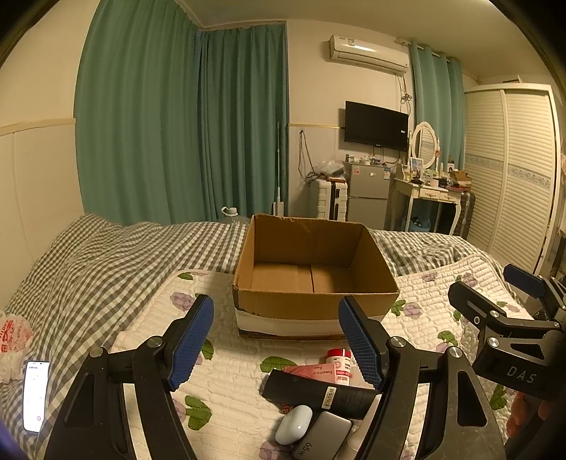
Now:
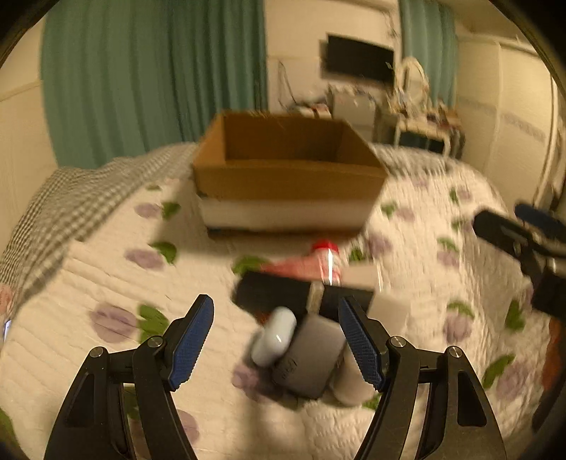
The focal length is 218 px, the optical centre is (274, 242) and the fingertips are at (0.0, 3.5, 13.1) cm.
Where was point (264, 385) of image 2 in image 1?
[284, 457]
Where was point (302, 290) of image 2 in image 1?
[319, 391]
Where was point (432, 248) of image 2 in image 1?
[432, 342]
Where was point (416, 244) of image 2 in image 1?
[418, 339]
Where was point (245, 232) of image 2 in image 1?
[272, 335]
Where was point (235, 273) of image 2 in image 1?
[263, 371]
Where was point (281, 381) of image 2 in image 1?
[299, 456]
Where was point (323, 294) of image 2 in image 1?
[334, 394]
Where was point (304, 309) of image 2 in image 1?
[319, 407]
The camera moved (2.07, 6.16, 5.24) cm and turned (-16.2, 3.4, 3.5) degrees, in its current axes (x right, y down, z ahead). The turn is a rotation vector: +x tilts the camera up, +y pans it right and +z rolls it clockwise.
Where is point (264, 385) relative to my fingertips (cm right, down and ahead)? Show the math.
Same point in image 1: (284, 457)
Lens distortion: too large to triangulate
Depth by eye ≈ 15.3 cm
Right of the camera ≈ -0.9 cm
Down from the camera ≈ 11.8 cm
From the fingertips = (right, down, depth) - fingertips = (-0.9, 11.8, 15.3) - (0.0, 3.5, 13.1) = (-0.9, 8.3, 2.2) cm
If I closed now, would that point be between the fingertips? no
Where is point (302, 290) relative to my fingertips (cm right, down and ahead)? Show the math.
Same point in image 1: (319, 391)
Lens distortion: too large to triangulate
Depth by eye ≈ 19.6 cm
Right of the camera = (x - centre x) * depth / focal length = (302 - 274) * 19.6 / 218 = 2.5 cm
Down from the camera = (y - centre y) * depth / focal length = (290 - 242) * 19.6 / 218 = 4.3 cm
From the fingertips = (right, down, depth) - fingertips = (2.5, 4.3, 19.6) - (0.0, 3.5, 13.1) = (2.5, 0.8, 6.5) cm
If I closed now, would that point be between the fingertips? no
